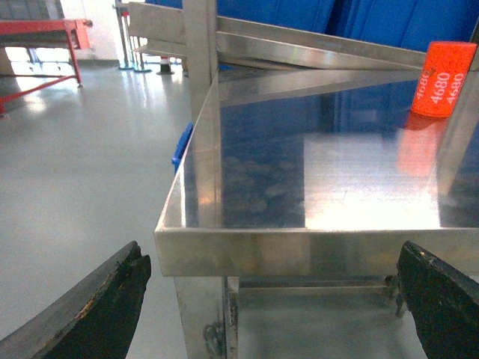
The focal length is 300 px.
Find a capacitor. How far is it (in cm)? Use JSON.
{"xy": [443, 79], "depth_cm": 36.1}
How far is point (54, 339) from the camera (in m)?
0.06
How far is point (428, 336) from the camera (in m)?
0.09
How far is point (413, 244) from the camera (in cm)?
9.5
